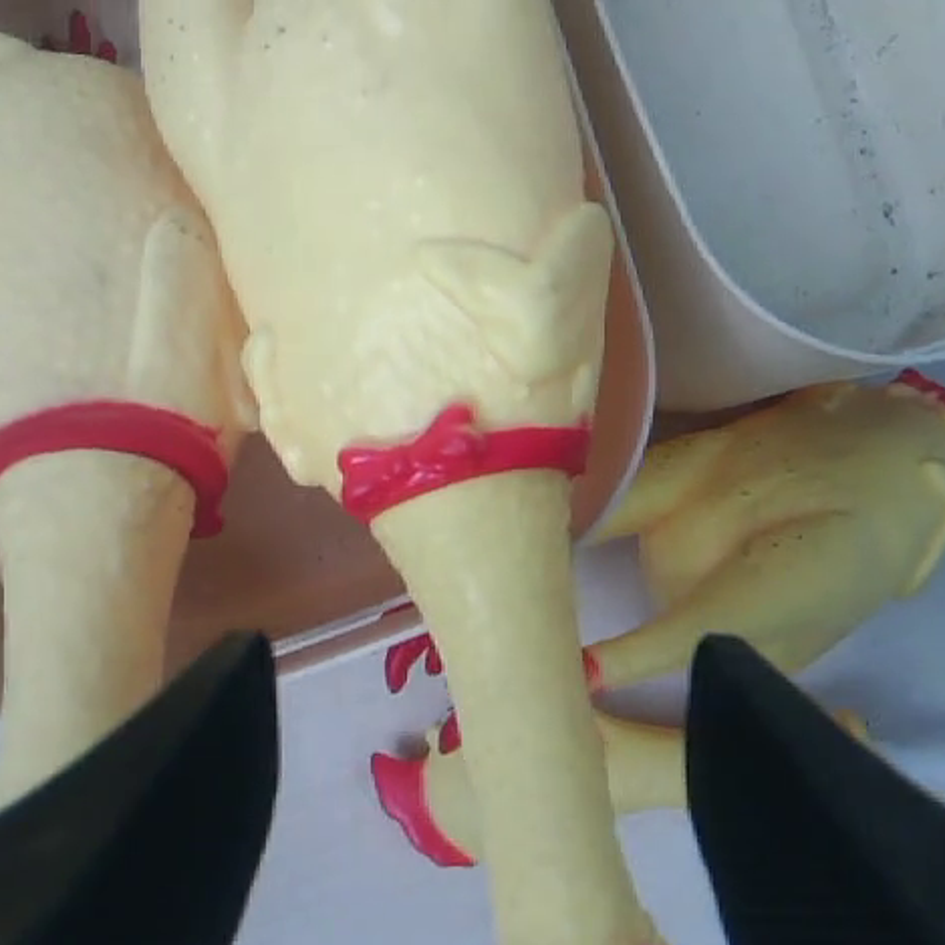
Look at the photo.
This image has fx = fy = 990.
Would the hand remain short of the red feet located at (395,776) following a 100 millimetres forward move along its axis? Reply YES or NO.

YES

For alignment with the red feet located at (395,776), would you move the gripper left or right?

left

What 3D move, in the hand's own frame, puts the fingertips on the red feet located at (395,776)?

left 29 millimetres, then down 148 millimetres, then forward 168 millimetres

